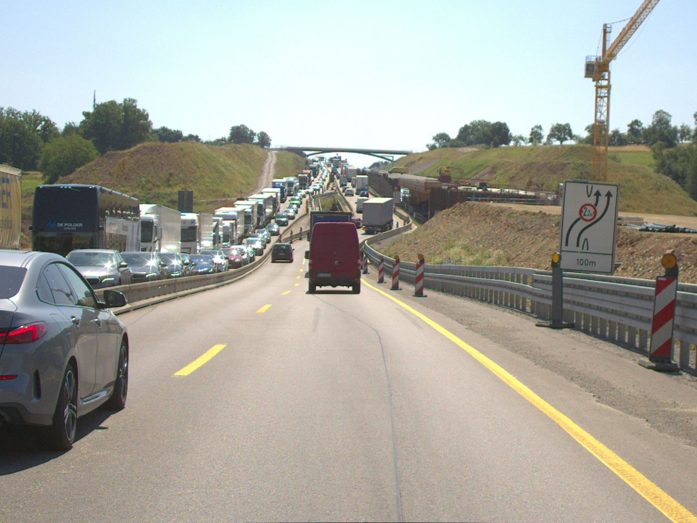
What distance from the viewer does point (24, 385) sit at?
9.15 m

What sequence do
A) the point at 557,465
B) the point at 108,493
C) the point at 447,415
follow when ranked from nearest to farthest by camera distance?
the point at 108,493
the point at 557,465
the point at 447,415

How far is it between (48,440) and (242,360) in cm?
942

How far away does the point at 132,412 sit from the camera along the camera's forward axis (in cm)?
1301

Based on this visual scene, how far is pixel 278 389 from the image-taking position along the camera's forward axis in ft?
50.2

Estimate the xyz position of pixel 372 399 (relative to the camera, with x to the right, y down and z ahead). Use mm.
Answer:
(235, 1322, 14405)

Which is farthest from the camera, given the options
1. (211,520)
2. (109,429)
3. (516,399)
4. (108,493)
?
(516,399)

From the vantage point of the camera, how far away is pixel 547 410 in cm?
1367

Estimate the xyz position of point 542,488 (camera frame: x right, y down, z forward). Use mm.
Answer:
(1222, 1420, 9384)

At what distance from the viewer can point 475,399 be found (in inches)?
573

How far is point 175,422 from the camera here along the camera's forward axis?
40.5 feet

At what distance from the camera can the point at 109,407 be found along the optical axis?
12.1 metres

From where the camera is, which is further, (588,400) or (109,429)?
(588,400)

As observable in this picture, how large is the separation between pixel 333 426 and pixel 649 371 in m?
7.45

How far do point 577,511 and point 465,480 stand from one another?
1.03 meters

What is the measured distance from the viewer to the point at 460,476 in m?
9.70

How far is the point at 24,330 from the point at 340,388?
21.2 feet

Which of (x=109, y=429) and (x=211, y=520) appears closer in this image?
(x=211, y=520)

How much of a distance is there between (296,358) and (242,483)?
10018 millimetres

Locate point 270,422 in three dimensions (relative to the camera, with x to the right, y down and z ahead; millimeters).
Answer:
(-656, 1342, 12540)

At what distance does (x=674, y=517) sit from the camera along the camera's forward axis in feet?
27.6

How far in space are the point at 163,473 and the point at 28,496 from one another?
114cm
